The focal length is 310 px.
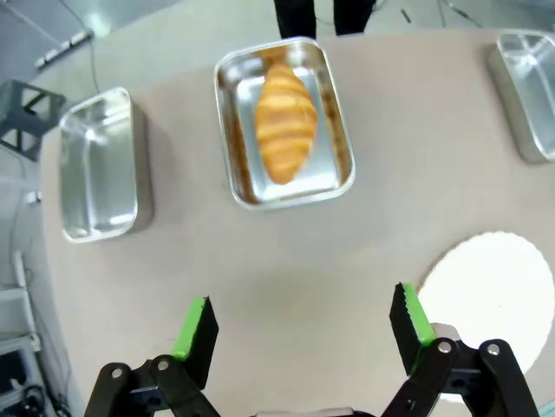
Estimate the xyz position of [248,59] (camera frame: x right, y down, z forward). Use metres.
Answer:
(-0.034, -0.180, 0.339)

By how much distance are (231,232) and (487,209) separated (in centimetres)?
32.2

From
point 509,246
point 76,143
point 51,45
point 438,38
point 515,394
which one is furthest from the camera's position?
point 51,45

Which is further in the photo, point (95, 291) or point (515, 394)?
point (95, 291)

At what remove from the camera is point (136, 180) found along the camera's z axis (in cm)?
33.7

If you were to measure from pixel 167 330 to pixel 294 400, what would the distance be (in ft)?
0.611

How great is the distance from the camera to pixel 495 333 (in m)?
0.313

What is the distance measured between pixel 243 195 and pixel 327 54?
0.714ft

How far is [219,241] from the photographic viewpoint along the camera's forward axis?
1.227 feet

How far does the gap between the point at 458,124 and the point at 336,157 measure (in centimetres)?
16.9

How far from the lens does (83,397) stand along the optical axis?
15.15 inches

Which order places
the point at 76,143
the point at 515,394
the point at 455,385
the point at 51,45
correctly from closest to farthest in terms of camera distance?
the point at 515,394
the point at 455,385
the point at 76,143
the point at 51,45

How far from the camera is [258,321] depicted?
361 mm

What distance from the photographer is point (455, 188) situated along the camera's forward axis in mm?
341

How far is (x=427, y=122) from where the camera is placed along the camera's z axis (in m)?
0.351

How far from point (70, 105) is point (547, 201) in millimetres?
2080

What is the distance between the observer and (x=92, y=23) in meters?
1.529

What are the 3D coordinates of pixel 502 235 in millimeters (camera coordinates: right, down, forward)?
(274, 28, 314)

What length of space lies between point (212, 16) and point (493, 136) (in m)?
1.554

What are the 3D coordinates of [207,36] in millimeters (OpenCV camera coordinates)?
(-355, -899, 1401)

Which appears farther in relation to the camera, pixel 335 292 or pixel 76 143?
pixel 76 143

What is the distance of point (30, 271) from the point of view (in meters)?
1.414
